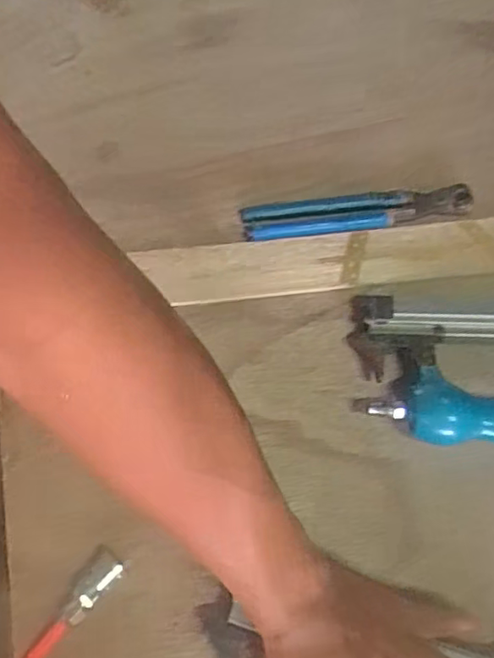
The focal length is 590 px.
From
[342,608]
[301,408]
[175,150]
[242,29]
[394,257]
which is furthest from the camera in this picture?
[242,29]

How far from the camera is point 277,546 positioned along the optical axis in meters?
0.327

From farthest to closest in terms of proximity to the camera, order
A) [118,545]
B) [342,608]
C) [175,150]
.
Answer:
[175,150] > [118,545] > [342,608]

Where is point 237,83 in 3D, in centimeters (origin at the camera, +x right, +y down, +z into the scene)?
(-1.0, -26.7, 63.7)

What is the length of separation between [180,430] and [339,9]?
0.598m

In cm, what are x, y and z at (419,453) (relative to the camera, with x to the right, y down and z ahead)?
(14.0, 10.0, 47.1)

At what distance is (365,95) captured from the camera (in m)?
0.633

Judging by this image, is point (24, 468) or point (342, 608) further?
point (24, 468)

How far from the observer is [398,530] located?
1.464 ft

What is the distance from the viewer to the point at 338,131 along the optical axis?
618 millimetres

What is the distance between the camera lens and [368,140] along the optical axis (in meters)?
0.609

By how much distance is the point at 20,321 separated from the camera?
20.5cm

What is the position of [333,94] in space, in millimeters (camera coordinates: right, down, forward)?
(94, -255, 634)

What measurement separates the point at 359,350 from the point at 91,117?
1.216 feet

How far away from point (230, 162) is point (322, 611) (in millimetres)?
425

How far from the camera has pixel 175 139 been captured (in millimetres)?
608

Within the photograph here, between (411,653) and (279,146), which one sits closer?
(411,653)

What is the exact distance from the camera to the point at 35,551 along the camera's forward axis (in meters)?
0.431

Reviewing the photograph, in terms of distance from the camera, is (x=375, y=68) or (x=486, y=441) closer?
(x=486, y=441)

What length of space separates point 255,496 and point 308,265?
281mm

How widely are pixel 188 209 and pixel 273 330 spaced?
0.499 feet

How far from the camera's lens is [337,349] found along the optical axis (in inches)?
19.94

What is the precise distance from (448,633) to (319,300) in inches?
10.86
